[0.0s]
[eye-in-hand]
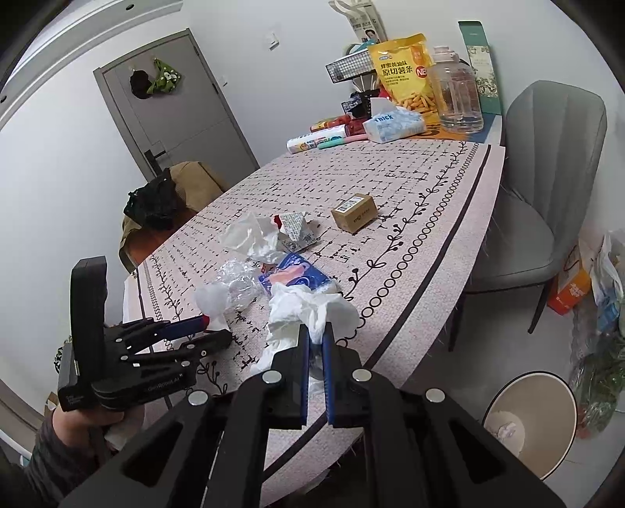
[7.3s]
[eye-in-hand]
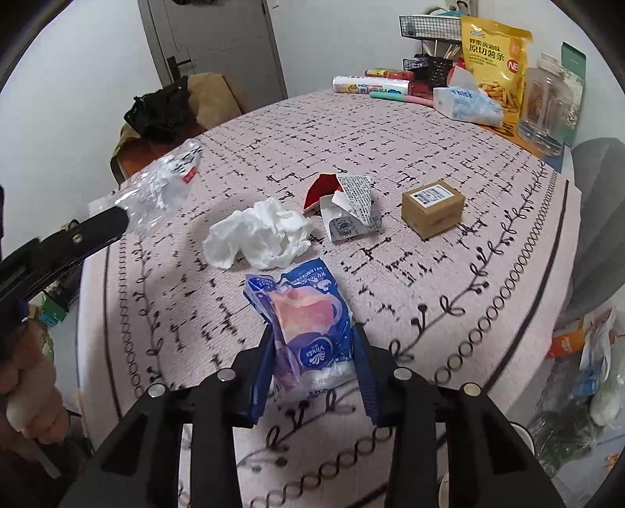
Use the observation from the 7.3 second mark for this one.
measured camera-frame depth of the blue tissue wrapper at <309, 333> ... 113mm.
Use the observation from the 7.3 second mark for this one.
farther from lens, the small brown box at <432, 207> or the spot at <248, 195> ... The spot at <248, 195>.
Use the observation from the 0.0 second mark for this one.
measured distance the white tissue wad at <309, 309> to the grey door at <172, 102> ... 2048mm.
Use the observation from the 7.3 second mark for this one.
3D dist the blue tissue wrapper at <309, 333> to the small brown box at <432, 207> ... 125mm.
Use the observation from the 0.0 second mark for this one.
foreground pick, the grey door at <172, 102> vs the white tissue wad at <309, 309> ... The white tissue wad.
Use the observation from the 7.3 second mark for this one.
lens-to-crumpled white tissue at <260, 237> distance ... 160mm.
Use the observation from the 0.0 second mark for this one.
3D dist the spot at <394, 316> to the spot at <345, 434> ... 98mm.
